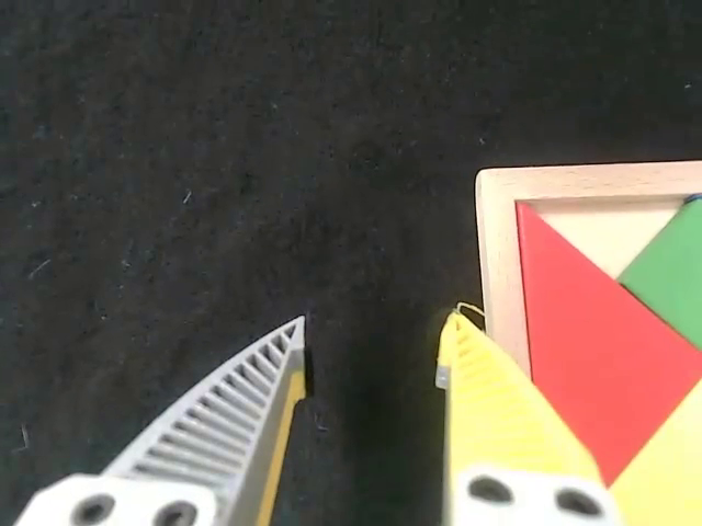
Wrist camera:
- between the spot at (249, 260) and the spot at (577, 483) which is further from camera
- The spot at (249, 260).
- Measure the straight-line distance from the spot at (407, 290) to the spot at (17, 226). Report lengths in centimetres.
- 12.2 cm.
- At what distance from the camera does the spot at (597, 89) appear? Report lengths in centimetres.
- 15.9 cm.
- Is it more than 20 cm from the camera to the spot at (558, 283)?
- No.
- depth from camera for the spot at (407, 290)
Report lengths in centimetres.
- 14.8 cm.
